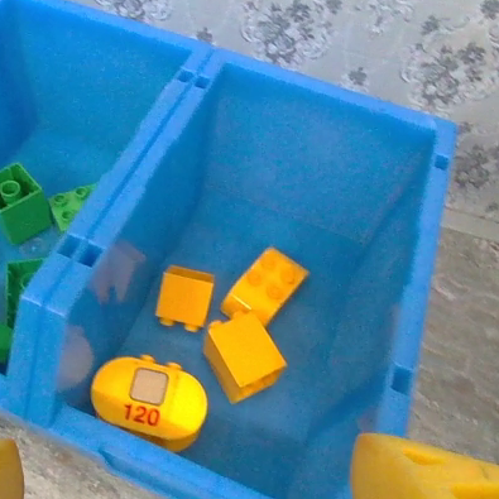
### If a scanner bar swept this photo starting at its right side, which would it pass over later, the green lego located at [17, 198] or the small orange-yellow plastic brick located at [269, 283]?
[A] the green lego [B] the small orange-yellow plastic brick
A

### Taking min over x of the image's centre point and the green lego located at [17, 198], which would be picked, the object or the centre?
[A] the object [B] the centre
A

